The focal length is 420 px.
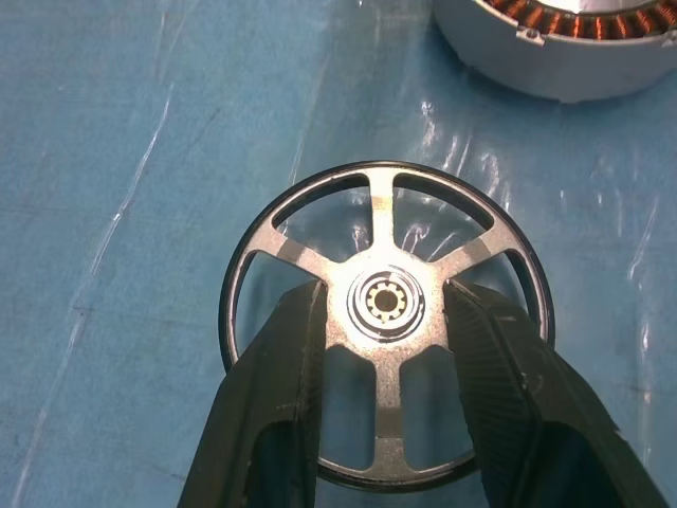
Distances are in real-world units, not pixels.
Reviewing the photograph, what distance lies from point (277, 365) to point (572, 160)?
119mm

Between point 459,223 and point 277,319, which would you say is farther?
point 459,223

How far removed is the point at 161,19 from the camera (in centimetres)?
17.2

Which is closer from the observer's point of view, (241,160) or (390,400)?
(390,400)

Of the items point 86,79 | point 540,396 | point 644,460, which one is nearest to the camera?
point 540,396

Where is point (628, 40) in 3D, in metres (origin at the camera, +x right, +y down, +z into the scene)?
(0.078, -0.059, 0.112)

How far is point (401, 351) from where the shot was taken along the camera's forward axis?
0.336 feet

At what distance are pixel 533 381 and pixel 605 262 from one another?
0.081 m

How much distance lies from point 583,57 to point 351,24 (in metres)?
0.084

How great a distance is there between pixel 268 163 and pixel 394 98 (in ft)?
0.165

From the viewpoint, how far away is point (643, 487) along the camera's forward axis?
5.4cm

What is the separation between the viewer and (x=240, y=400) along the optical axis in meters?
0.066

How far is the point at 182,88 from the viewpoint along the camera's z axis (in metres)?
0.162

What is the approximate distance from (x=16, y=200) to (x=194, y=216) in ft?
0.254

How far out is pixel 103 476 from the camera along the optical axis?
0.132 meters

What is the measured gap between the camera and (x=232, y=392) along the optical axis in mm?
68

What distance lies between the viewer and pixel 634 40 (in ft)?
0.367

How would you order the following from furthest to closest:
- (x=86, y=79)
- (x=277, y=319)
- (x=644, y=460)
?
(x=86, y=79), (x=644, y=460), (x=277, y=319)

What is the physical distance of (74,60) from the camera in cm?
17.3

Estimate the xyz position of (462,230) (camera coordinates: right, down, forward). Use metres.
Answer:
(0.039, -0.009, 0.133)

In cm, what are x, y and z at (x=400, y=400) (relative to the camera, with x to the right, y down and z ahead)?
(1.4, 3.4, 10.0)

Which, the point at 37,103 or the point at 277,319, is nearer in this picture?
the point at 277,319

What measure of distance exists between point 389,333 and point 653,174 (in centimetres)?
10.2
